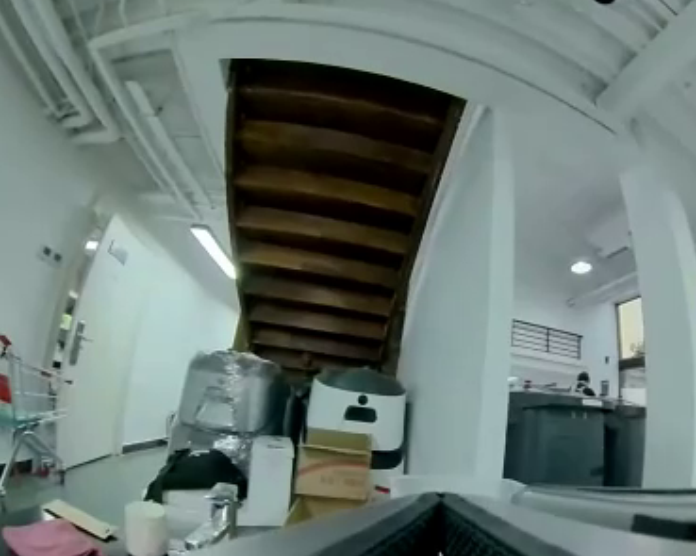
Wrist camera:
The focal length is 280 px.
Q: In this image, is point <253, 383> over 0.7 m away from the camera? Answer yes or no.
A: yes
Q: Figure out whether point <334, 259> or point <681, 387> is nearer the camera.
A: point <681, 387>
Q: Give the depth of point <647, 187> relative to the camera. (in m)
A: 0.97 m
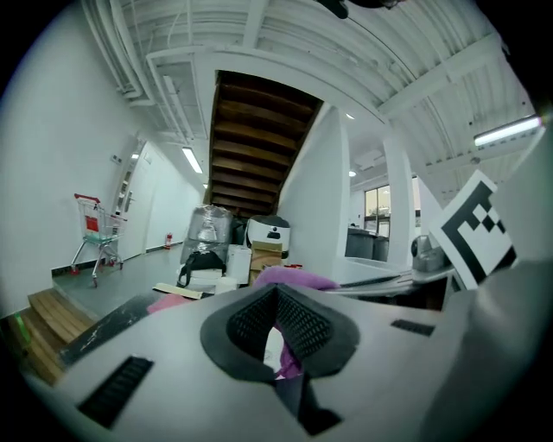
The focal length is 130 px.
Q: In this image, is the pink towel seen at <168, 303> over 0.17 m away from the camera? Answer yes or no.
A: yes
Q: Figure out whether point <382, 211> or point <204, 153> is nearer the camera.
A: point <204, 153>
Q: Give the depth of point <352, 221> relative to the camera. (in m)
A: 6.60 m
